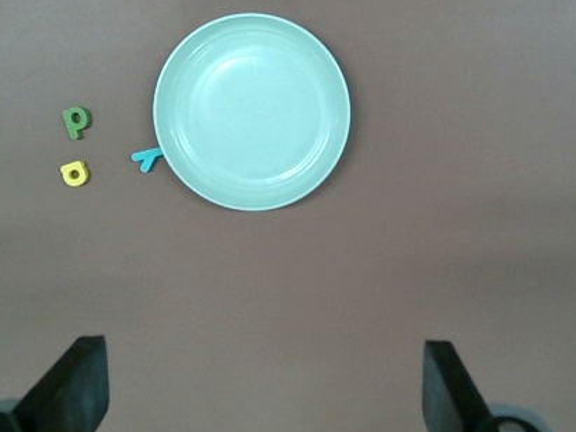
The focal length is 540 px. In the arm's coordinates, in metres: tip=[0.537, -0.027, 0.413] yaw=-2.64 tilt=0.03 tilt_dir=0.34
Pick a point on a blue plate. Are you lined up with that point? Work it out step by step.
Blue plate: pixel (251, 97)
Going straight down, the gripper lands at: (302, 169)
Gap right in the picture ≈ -0.052 m
Gap up in the picture ≈ 0.074 m
Picture right, in the arm's axes = (cos(yaw), sin(yaw)) = (cos(-2.64), sin(-2.64)) = (-0.877, -0.481)
Picture up, in the arm's axes = (-sin(yaw), cos(yaw)) = (0.481, -0.877)
Move = gap right × picture right + gap up × picture up = -0.052 × (-0.877, -0.481) + 0.074 × (0.481, -0.877) = (0.081, -0.040) m
Goal = tip + move = (0.537, -0.027) + (0.081, -0.040) = (0.618, -0.067) m
Distance to move = √(0.081² + (-0.040)²) = 0.090 m
Lined up (within 0.02 m)? 0.090 ≥ 0.02, so no
